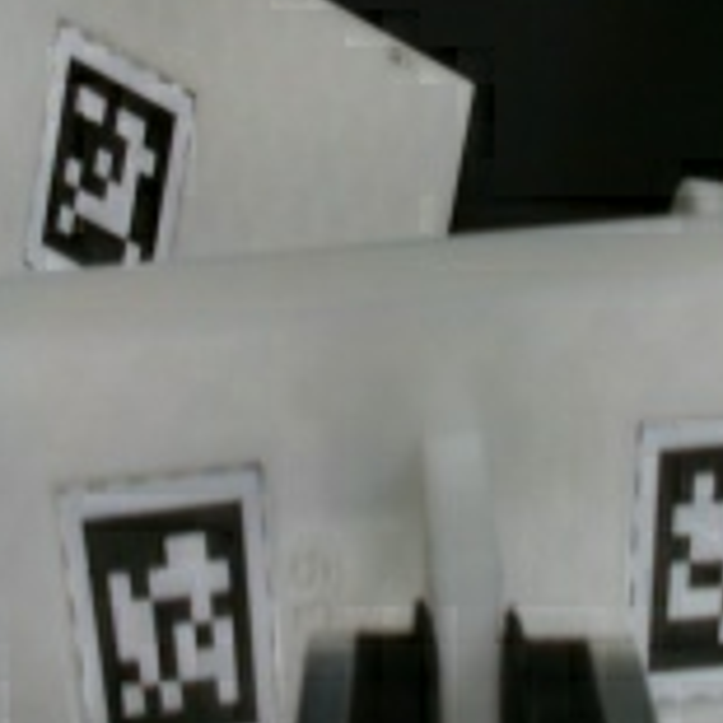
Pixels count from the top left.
| further back: point [636, 478] or point [342, 137] | Point [342, 137] |
| Euclidean point [669, 552]–point [137, 104] | 100 mm |
| point [487, 375] z-depth | 80 mm |
| distance from camera to point [669, 552] | 84 mm |
